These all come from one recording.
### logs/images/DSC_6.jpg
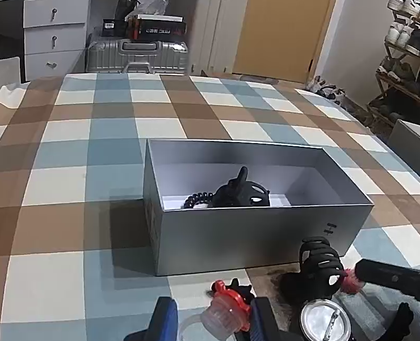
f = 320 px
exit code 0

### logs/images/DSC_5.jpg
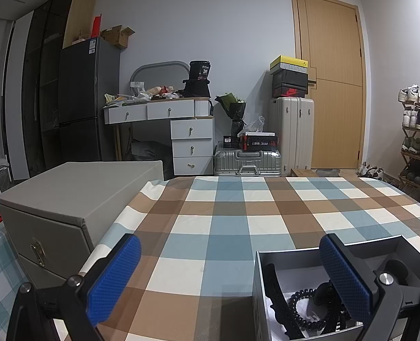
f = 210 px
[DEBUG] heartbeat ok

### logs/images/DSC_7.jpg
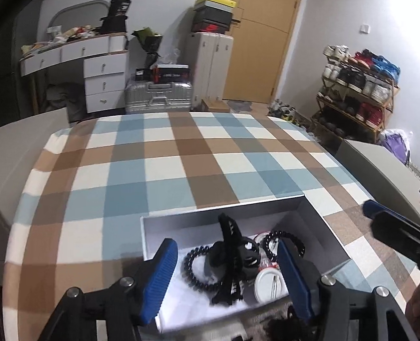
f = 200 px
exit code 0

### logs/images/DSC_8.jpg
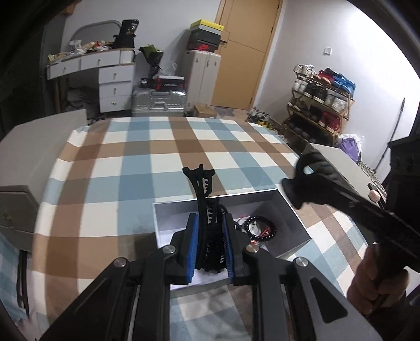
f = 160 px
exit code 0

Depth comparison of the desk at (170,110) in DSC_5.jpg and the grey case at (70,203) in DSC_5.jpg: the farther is the desk.
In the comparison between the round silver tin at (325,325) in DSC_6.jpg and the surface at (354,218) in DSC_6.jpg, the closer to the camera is the round silver tin at (325,325) in DSC_6.jpg.
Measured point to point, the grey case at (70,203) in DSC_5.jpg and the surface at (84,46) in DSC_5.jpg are 188.0 cm apart.
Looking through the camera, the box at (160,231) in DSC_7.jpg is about 17.4 cm away.
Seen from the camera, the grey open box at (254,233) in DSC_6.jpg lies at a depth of 22.8 cm.
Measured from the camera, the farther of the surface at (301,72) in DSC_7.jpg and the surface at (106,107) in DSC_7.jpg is the surface at (301,72) in DSC_7.jpg.
